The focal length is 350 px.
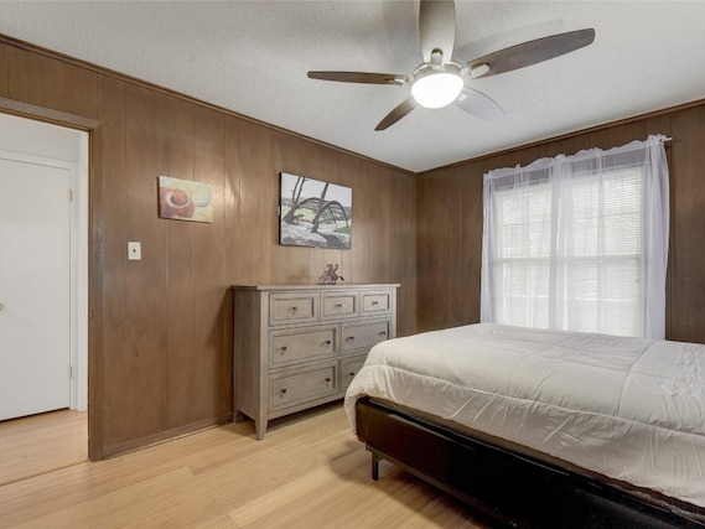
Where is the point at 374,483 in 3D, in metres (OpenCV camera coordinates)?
(0.12, 1.20, 1.91)

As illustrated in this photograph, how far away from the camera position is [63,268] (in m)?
2.88

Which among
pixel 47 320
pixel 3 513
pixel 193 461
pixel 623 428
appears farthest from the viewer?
pixel 47 320

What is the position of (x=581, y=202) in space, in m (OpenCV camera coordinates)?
(2.01, -0.55, 3.17)

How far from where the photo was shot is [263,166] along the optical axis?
2.94 meters

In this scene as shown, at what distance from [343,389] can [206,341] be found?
1.17m

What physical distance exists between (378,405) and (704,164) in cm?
299

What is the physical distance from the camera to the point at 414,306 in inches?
175

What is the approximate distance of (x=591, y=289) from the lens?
3100mm

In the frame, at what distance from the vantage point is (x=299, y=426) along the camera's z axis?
2616 millimetres

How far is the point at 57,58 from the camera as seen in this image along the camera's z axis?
76.6 inches

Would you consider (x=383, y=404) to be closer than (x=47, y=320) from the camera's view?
Yes

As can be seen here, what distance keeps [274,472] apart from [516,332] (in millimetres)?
1771

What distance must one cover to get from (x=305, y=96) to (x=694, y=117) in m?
2.91

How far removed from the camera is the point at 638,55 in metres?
2.09

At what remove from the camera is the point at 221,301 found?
8.65ft

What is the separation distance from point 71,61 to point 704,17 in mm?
3404

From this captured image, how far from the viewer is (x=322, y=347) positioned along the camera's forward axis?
8.95 ft

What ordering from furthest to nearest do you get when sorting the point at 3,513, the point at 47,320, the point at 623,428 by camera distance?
the point at 47,320 → the point at 3,513 → the point at 623,428

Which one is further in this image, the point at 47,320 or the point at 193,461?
the point at 47,320

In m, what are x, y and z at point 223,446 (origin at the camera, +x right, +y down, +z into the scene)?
(-0.87, 1.22, 2.29)

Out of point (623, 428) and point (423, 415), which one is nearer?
point (623, 428)

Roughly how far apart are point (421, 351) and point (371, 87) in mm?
1750
